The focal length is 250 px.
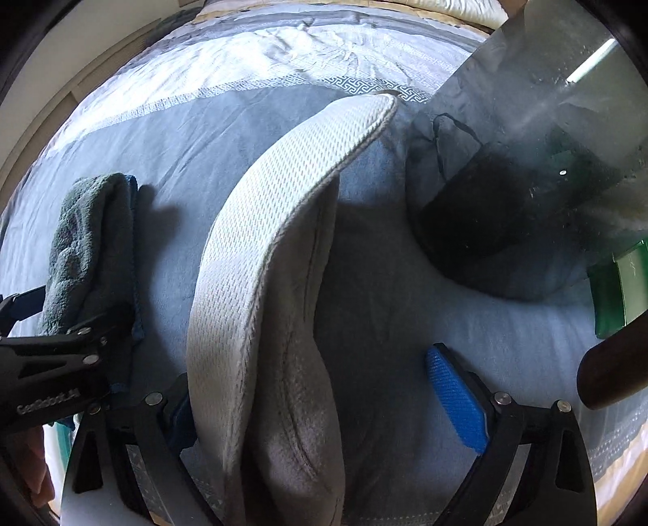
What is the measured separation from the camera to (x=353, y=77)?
0.285 m

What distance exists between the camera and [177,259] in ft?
0.592

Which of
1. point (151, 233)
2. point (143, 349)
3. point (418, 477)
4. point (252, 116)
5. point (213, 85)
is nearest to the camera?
point (418, 477)

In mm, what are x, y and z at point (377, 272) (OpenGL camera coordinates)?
(36, 4, -181)

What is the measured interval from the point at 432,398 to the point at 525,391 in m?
0.101

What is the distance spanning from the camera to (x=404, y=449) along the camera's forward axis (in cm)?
14.1

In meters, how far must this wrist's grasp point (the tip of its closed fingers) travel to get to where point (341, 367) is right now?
0.038

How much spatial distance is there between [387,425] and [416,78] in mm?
468

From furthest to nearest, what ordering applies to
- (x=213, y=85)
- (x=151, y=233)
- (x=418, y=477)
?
(x=213, y=85), (x=151, y=233), (x=418, y=477)

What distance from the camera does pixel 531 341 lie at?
0.169m

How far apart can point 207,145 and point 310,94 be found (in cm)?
14.8

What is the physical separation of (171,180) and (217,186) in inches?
2.44

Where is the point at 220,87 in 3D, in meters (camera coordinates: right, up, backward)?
(-0.165, 0.293, -0.275)

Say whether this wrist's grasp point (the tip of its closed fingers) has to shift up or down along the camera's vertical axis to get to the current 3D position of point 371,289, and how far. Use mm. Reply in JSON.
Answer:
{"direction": "up", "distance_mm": 28}

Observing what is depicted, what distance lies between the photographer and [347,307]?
0.565 feet

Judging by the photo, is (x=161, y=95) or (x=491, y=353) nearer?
(x=491, y=353)

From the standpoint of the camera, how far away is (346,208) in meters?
0.193

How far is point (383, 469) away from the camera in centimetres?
13.5

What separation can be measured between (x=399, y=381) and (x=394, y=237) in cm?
10.7

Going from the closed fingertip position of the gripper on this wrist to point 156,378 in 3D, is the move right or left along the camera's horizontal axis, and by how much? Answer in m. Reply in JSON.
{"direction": "left", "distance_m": 0.131}

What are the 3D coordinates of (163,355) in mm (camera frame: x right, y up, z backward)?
(-124, -58, -154)

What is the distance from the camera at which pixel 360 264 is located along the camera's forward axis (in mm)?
182

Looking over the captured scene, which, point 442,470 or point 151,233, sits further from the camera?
point 151,233

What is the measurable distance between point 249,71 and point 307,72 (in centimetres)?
10.0

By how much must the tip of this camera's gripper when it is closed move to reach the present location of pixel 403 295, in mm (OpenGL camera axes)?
(53, 24, -48)

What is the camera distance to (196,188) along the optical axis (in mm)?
204

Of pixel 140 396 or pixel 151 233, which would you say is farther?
pixel 151 233
